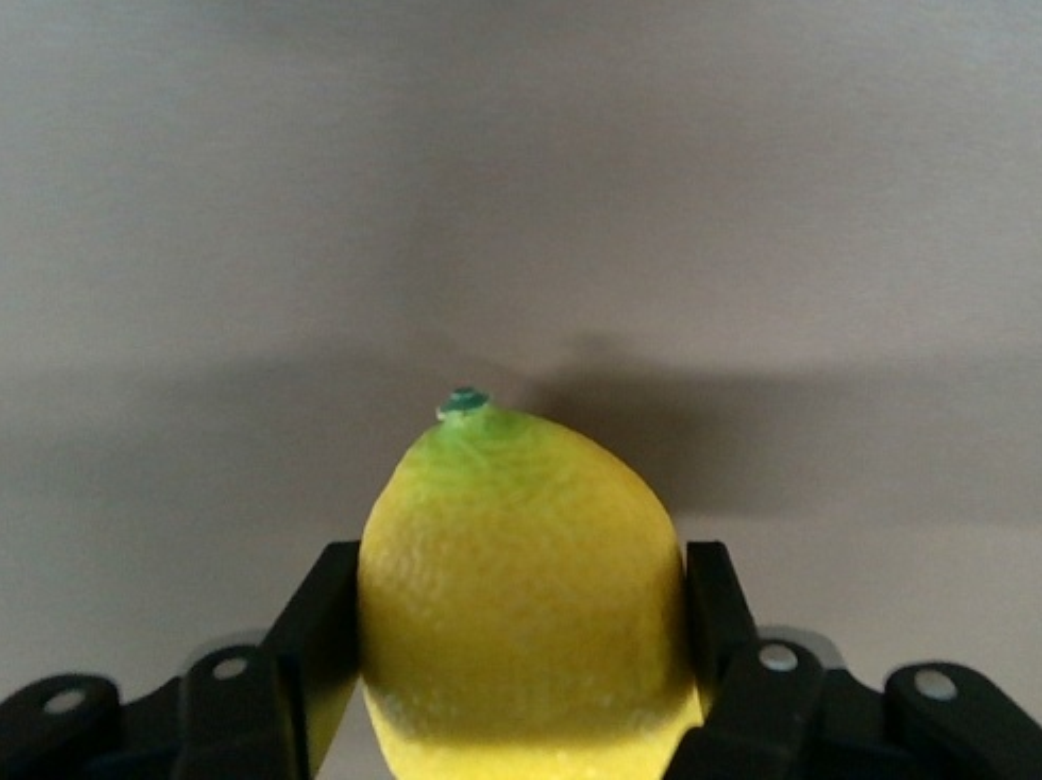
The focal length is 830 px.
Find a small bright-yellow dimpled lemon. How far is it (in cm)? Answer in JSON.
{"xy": [522, 572], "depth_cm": 12.2}
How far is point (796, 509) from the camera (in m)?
0.175
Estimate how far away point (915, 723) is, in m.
0.098
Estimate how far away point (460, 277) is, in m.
0.160
